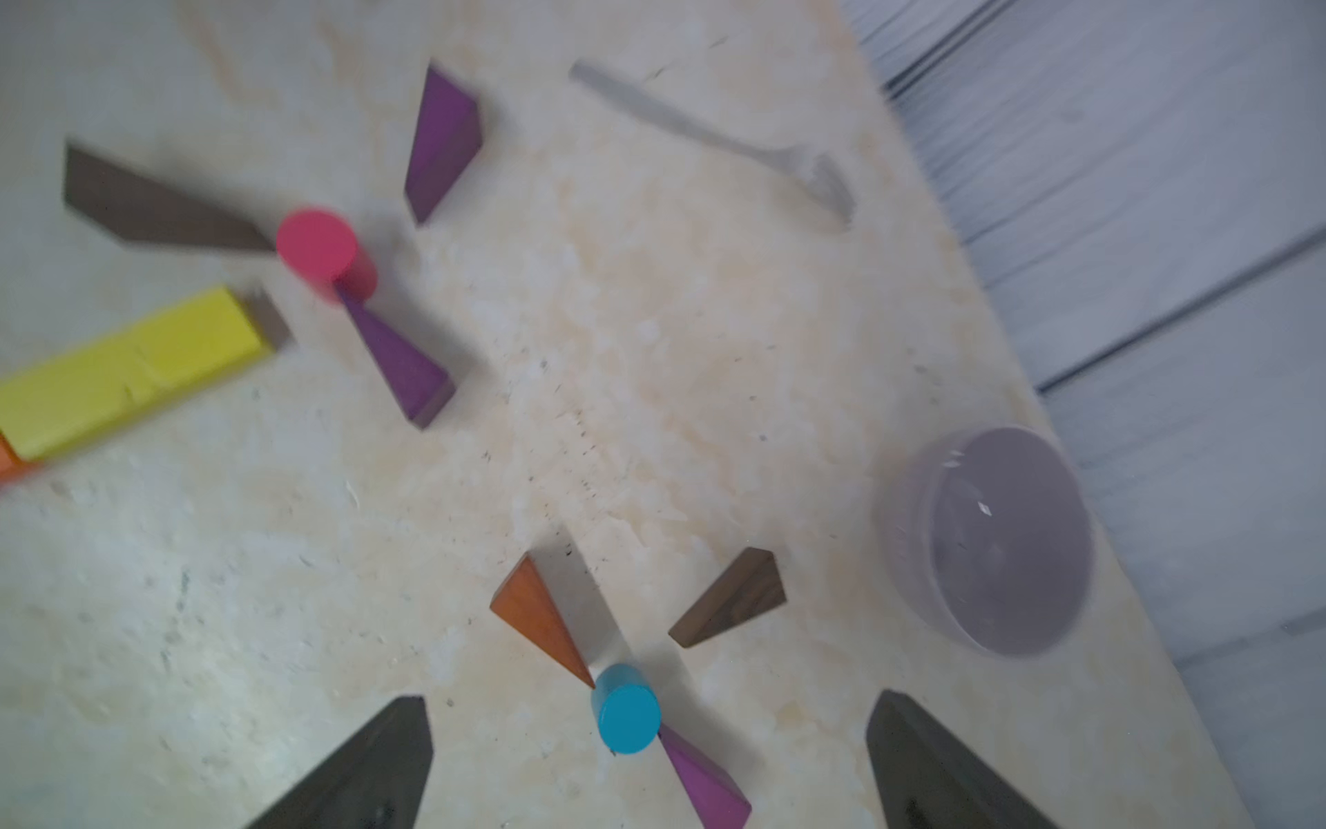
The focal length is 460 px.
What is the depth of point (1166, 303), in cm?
28.4
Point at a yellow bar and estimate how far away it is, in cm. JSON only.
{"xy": [103, 384], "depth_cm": 18.7}
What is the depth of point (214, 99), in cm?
22.4
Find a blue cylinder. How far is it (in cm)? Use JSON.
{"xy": [623, 700], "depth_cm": 21.1}
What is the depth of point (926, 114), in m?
0.34
